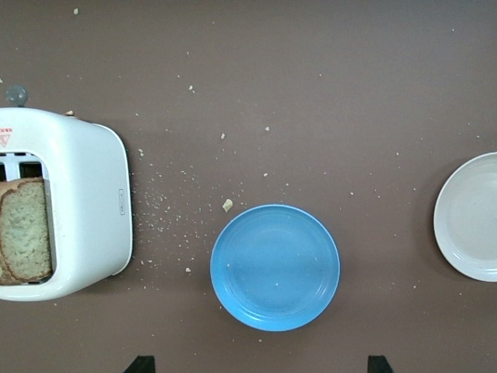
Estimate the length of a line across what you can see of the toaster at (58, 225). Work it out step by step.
Actual size ≈ 21.1 cm
Edge pixels: (58, 114), (58, 297)
Size in pixels = 297 - 114 = 183 px
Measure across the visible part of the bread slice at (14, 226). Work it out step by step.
Actual size ≈ 10.5 cm
Edge pixels: (11, 181), (19, 283)
Size in pixels = sqrt((19 - 11)^2 + (283 - 181)^2) = 102 px
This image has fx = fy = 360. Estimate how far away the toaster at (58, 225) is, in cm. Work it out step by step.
Distance from the camera = focal length * actual size / size in pixels = 360 * 21.1 / 183 = 41.5 cm
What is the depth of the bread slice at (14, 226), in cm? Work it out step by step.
Distance from the camera = focal length * actual size / size in pixels = 360 * 10.5 / 102 = 37.1 cm
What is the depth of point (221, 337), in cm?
58.8
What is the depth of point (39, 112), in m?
0.397
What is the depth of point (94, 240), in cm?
44.4
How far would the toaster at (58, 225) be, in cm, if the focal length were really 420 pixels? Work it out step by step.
Distance from the camera = focal length * actual size / size in pixels = 420 * 21.1 / 183 = 48.4 cm
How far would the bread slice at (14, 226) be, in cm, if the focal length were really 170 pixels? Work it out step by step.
Distance from the camera = focal length * actual size / size in pixels = 170 * 10.5 / 102 = 17.5 cm
